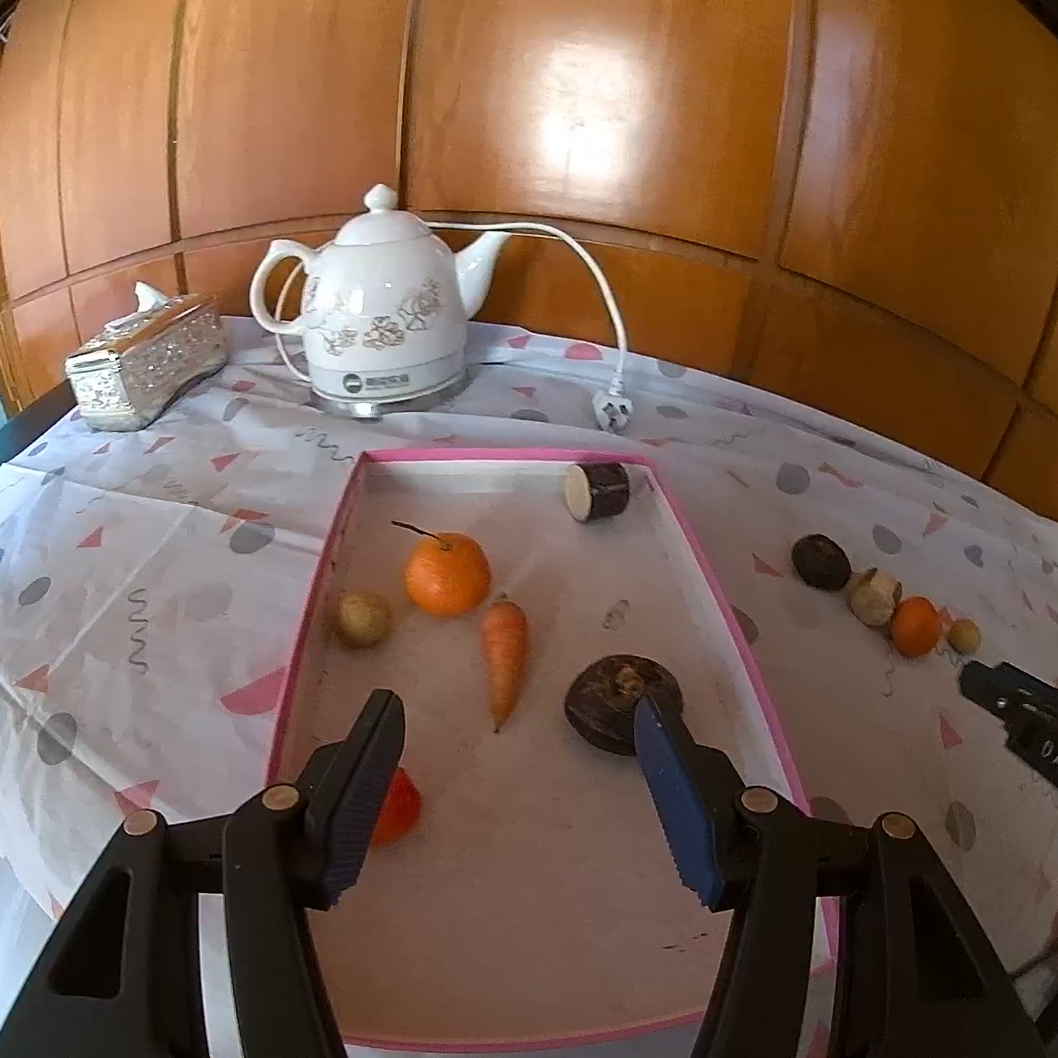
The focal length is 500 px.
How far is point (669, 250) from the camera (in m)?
0.41
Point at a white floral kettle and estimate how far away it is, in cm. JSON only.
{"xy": [382, 309], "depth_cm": 33.6}
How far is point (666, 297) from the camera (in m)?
0.43
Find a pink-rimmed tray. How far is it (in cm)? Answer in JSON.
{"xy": [709, 590], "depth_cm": 22.9}
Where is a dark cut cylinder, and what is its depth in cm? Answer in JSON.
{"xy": [598, 490], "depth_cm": 27.5}
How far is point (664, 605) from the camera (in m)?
0.25
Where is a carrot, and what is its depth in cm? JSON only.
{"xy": [508, 664], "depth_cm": 20.5}
